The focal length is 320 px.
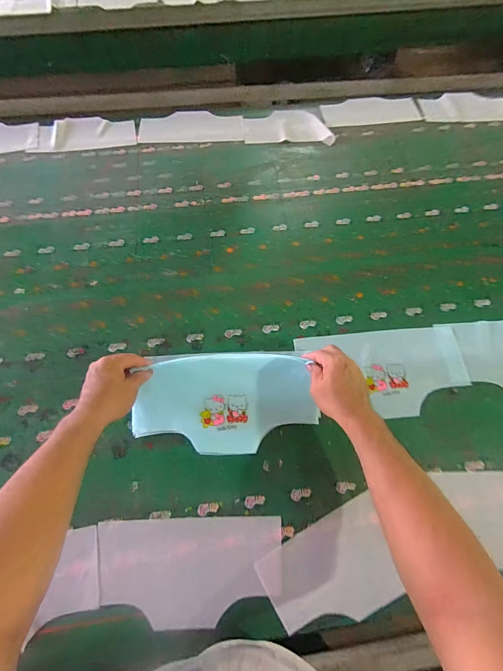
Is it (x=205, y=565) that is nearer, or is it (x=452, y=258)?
(x=205, y=565)

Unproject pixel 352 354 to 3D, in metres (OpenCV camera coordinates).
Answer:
(0.194, 0.037, 0.619)

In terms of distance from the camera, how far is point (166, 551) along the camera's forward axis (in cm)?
49.7

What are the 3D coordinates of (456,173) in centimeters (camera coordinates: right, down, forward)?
(55.4, -43.7, 87.0)

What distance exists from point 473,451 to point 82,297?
0.797 meters

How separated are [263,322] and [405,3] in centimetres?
160.5

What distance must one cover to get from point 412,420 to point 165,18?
1712mm

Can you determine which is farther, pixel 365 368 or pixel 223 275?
pixel 223 275

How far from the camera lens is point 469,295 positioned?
0.701 metres

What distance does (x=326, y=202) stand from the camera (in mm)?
805

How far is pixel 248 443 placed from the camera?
55.7 cm

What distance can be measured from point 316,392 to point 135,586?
393 millimetres

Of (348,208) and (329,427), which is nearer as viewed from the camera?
(329,427)

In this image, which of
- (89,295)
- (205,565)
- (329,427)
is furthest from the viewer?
(89,295)

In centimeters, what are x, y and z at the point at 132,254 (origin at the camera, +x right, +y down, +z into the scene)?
(-26.9, -18.3, 73.0)

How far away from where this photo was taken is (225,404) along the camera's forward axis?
579 mm

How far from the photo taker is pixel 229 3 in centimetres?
129.2

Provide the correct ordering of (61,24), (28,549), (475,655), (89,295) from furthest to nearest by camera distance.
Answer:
(61,24), (89,295), (28,549), (475,655)

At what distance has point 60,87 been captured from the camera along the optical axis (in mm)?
1343

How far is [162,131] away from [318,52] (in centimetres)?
105.0

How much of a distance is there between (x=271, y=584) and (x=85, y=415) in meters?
0.371

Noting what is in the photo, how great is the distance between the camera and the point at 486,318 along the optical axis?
0.666m

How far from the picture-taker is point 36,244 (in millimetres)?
743
